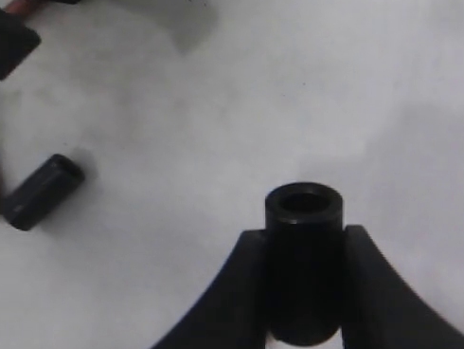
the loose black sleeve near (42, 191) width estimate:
1.8 centimeters.
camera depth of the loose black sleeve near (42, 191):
21.1 centimeters.
